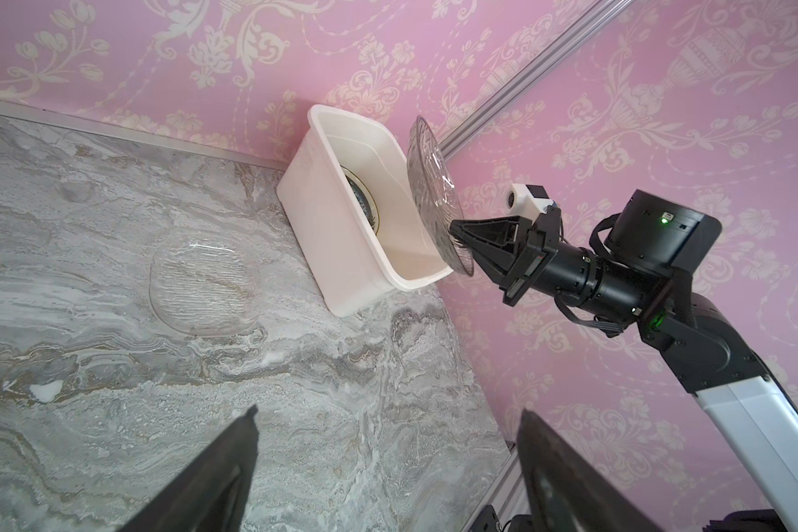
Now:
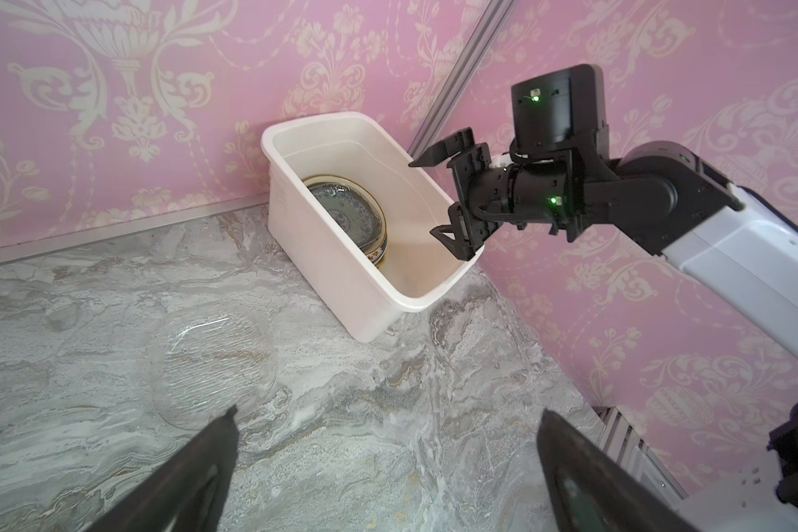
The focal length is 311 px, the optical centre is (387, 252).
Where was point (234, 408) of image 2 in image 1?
[215, 328]
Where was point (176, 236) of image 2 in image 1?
[195, 164]
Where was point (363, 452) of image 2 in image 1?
[317, 406]
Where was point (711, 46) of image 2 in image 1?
[642, 176]
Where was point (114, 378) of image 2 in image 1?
[112, 262]
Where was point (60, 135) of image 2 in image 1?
[145, 33]
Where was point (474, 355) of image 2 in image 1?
[422, 361]
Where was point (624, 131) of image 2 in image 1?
[575, 216]
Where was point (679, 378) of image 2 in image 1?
[574, 424]
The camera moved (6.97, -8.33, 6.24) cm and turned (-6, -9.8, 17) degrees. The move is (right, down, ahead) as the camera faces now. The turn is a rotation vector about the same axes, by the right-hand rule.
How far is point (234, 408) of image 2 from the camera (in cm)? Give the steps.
Match in image 1: (215, 328)
Lens distortion: small, but non-square pixels can throw off triangulation
Depth by eye ≈ 39.8 cm
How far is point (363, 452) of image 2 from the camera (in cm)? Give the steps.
Match in image 1: (317, 406)
Lens distortion: small, but non-square pixels can throw off triangulation
Depth by eye ≈ 43.1 cm
